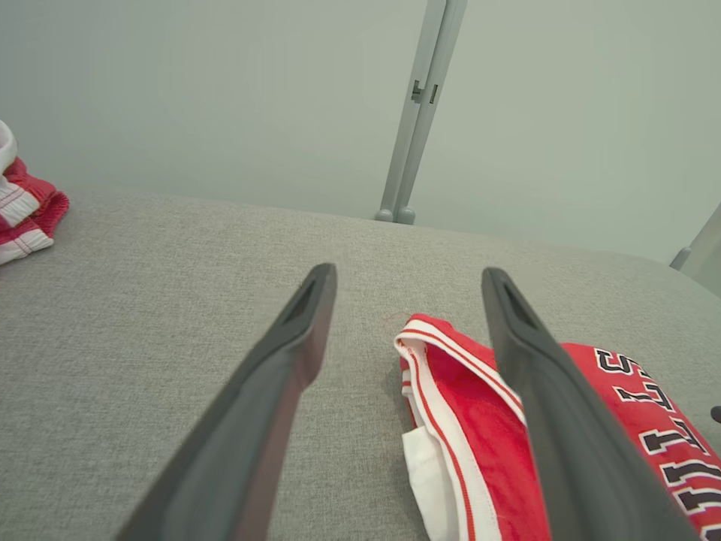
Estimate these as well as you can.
Q1. garment visible?
A1. yes

Q2. Give the pixel coordinates of a grey post. If something is missing from the image, reply 'N/A'.
A2. (413, 113)

